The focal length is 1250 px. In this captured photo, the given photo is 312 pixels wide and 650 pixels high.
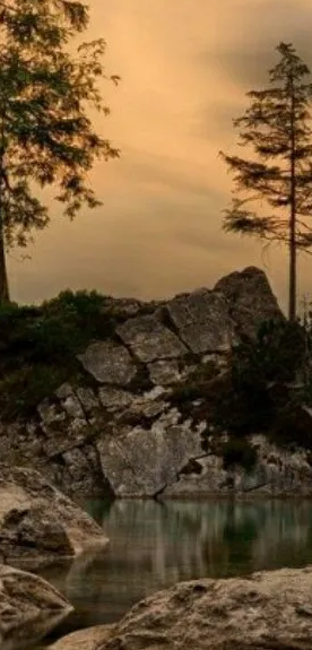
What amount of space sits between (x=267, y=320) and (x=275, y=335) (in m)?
3.88

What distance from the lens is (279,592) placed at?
32.0 ft

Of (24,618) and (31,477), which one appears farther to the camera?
(31,477)

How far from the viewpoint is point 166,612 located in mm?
9835

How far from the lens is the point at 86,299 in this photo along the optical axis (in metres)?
47.2

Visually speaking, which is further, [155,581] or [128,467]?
[128,467]

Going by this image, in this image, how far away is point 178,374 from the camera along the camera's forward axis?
4295cm

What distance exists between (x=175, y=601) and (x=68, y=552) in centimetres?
858

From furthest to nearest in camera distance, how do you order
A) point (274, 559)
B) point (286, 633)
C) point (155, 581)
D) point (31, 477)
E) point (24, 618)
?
point (31, 477) → point (274, 559) → point (155, 581) → point (24, 618) → point (286, 633)

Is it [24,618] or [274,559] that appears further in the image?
[274,559]

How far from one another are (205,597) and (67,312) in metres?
36.4

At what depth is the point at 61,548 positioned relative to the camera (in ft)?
60.1

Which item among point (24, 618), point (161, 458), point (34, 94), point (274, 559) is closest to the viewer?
point (24, 618)

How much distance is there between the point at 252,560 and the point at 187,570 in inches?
63.7

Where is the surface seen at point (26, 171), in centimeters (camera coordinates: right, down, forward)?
(-528, -627, 5103)

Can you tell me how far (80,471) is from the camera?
39962 millimetres

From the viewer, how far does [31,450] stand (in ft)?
134

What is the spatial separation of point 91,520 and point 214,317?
2522cm

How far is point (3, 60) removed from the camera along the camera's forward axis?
4995 cm

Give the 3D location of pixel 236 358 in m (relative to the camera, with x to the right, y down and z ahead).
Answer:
(2.78, 1.17, 43.16)

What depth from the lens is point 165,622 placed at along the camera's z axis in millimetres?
9694

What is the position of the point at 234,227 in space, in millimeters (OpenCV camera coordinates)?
(3591, -4444, 57366)

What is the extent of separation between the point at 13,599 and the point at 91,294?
1403 inches
